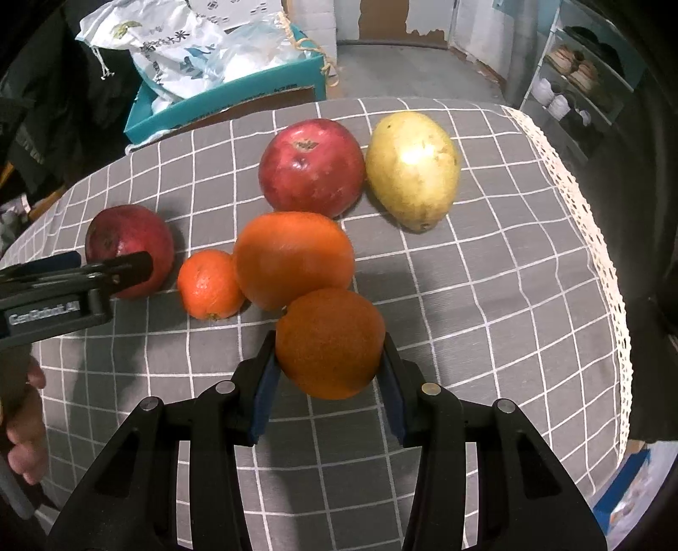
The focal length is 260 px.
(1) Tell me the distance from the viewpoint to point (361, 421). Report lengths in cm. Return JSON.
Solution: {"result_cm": 14}
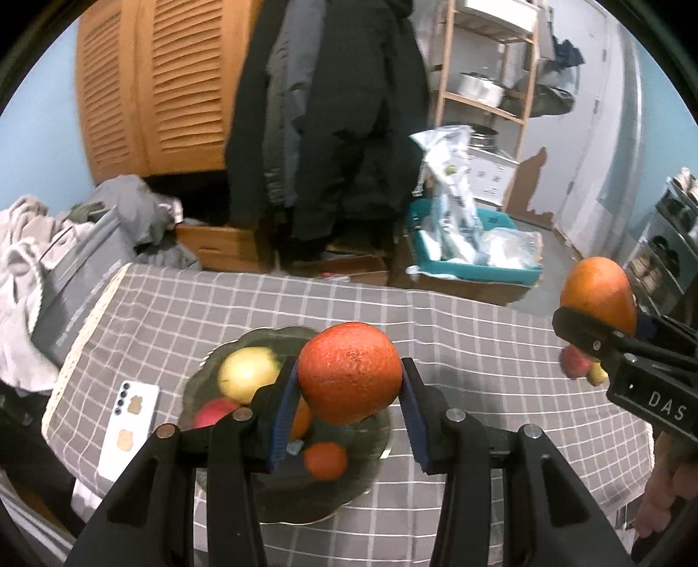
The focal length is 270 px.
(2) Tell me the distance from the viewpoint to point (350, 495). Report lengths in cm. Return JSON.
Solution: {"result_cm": 20}
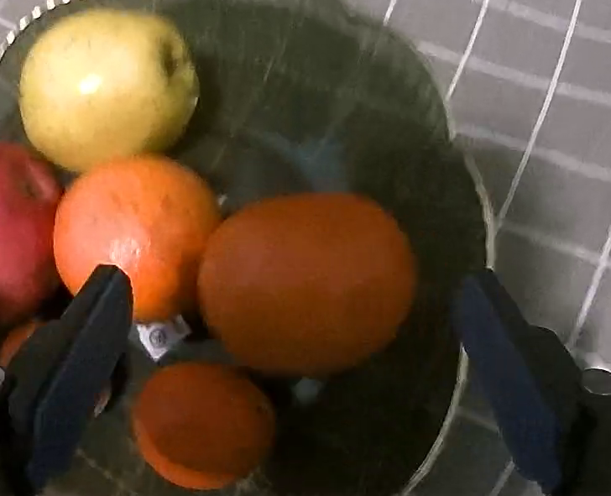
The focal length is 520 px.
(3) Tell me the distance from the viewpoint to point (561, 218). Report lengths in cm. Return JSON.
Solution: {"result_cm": 17}
